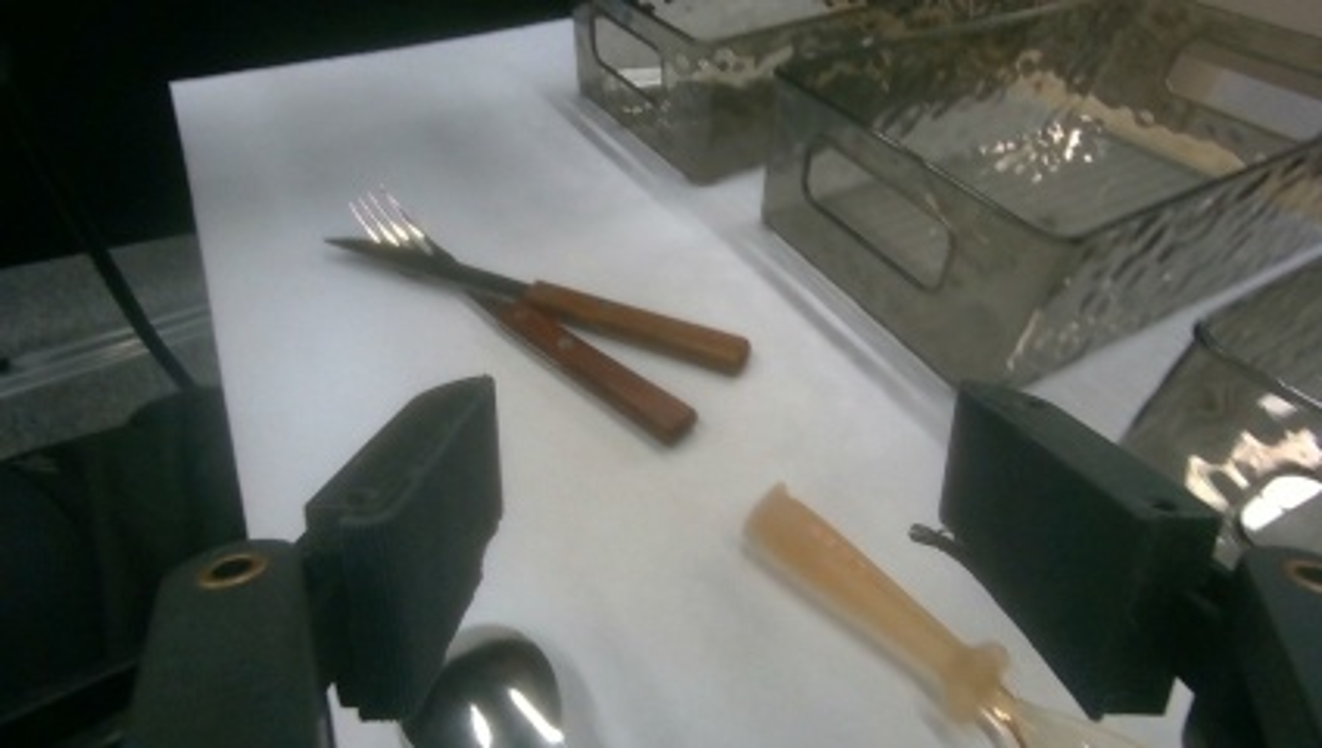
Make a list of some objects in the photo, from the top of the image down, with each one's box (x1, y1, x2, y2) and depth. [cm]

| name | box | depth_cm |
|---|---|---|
| clear gray plastic bin | [764, 0, 1322, 386] | 35.9 |
| clear gray plastic bin | [574, 0, 1048, 184] | 33.0 |
| clear gray plastic bin | [1122, 259, 1322, 567] | 17.1 |
| metal spoon | [745, 486, 1138, 748] | 20.1 |
| metal spoon | [402, 633, 567, 748] | 17.1 |

